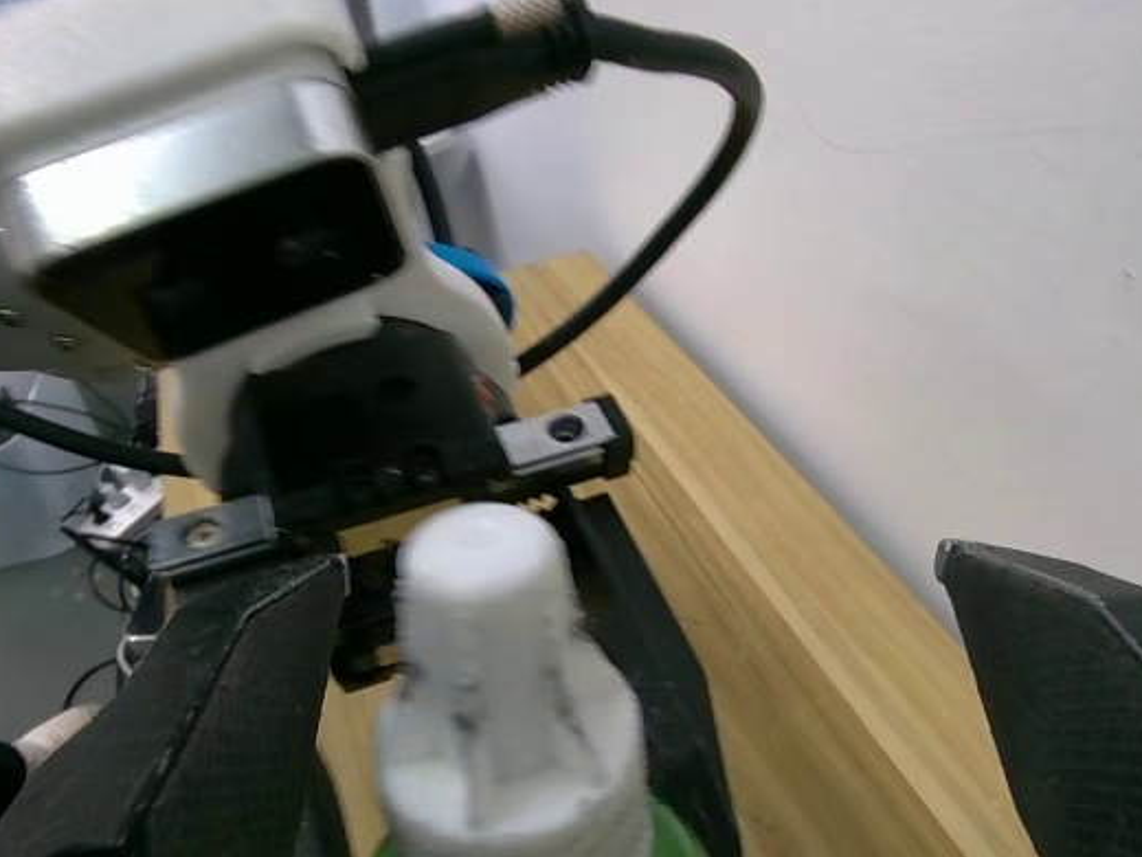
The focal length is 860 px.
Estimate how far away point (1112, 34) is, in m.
0.234
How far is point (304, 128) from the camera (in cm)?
8.8
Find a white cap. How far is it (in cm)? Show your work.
Position in the image: (512, 761)
Edges: (378, 744), (641, 718)
Apparent span = sqrt((641 - 378)^2 + (744 - 718)^2) = 264 px
Physical span ≈ 2.5 cm
Depth = focal length * physical span / apparent span = 860 * 2.5 / 264 = 8.1 cm
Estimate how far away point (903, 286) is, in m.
0.345
